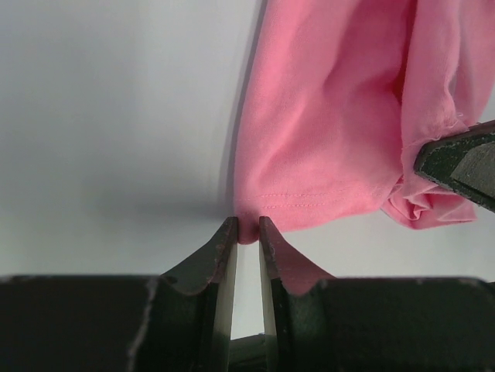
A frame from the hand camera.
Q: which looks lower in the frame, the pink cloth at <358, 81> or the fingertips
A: The fingertips.
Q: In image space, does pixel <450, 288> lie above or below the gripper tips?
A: Below.
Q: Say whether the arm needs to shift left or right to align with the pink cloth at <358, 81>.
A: Right.
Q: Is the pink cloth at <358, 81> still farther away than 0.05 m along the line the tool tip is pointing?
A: Yep.
